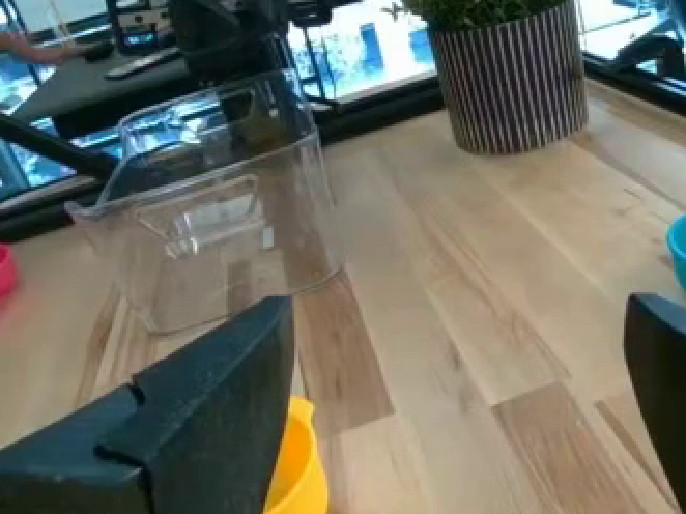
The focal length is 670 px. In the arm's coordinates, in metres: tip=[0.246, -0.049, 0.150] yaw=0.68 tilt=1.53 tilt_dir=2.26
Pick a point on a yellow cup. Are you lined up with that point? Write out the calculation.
Yellow cup: at (297, 496)
Spot straight below the gripper: below the picture
Offset right in the picture ≈ -0.086 m
Offset up in the picture ≈ 0.103 m
Picture right, in the arm's axes = (cos(yaw), sin(yaw)) = (cos(0.68), sin(0.68)) = (0.778, 0.629)
Picture up, in the arm's axes = (-sin(yaw), cos(yaw)) = (-0.629, 0.778)
Move = offset right · picture right + offset up · picture up = -0.086 · (0.778, 0.629) + 0.103 · (-0.629, 0.778) = (-0.132, 0.026) m
Target = tip + move = (0.246, -0.049) + (-0.132, 0.026) = (0.114, -0.023) m
Distance to move = √((-0.132)² + 0.026²) = 0.135 m
Lined up (within 0.02 m)? 0.135 ≥ 0.02, so no
